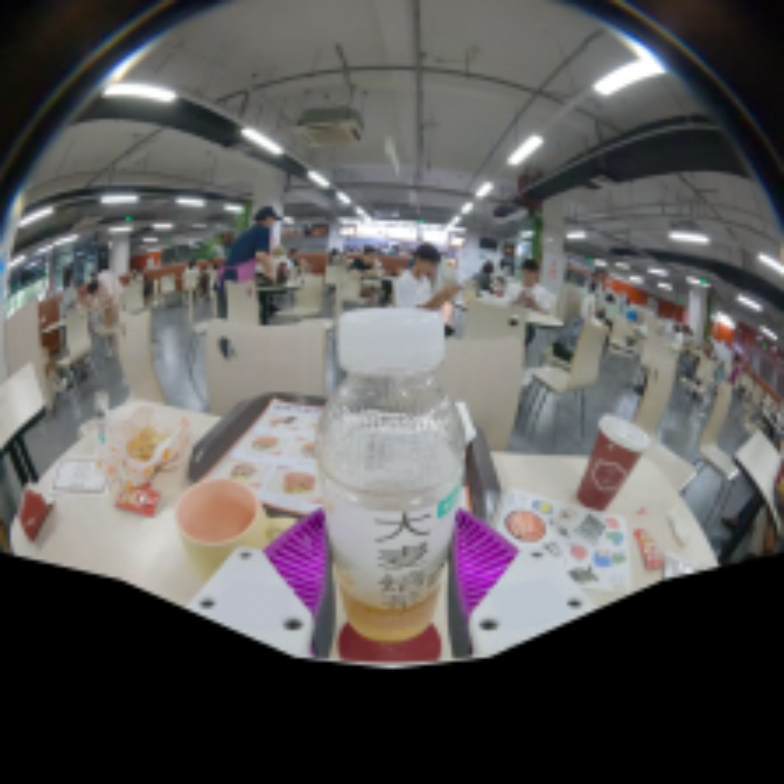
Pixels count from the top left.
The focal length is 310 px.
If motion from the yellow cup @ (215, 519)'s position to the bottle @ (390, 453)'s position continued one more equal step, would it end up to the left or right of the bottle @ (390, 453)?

Right

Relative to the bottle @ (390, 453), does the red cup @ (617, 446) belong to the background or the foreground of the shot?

The background

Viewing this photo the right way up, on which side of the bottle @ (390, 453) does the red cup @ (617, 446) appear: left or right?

Right

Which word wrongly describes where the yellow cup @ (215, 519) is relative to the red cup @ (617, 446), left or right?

Right

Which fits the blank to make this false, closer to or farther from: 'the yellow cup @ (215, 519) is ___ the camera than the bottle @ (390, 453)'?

Closer to

